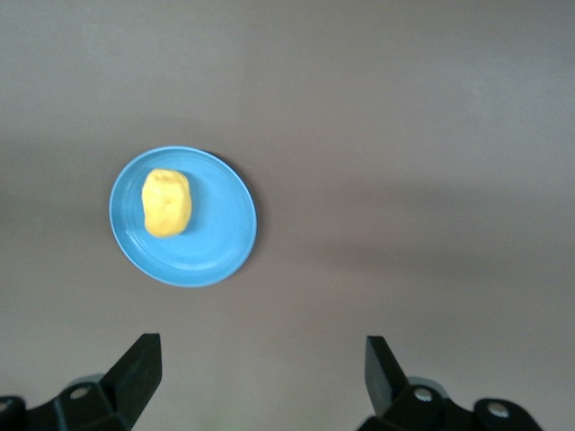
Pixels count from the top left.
If the end effector travels 70 centimeters straight along where it's pointed, does it stop short of the blue plate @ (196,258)?
No.
Horizontal alignment with the blue plate requires moving which way, left or right?
Left.
